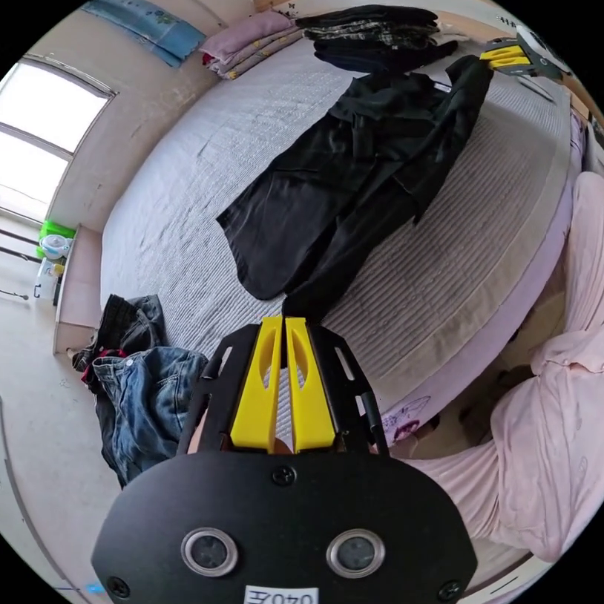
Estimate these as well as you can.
Is the camera more than 1100 millimetres away from point x=199, y=197? Answer yes or no.

No.

Is the camera more than 200 millimetres away from point x=431, y=301? Answer yes or no.

Yes.

Is the camera more than 200 millimetres away from point x=158, y=381? Answer yes or no.

Yes.

Is the camera more than 140 millimetres away from point x=390, y=395? Answer yes or no.

Yes.

Is the camera more than 1000 millimetres away from point x=220, y=189? Answer yes or no.

No.

Is the camera more than 220 millimetres away from point x=113, y=298? Answer yes or no.

Yes.

Point x=289, y=248 — depth (mm)? No need to be exact. Spell it out.

Four hundred three millimetres.

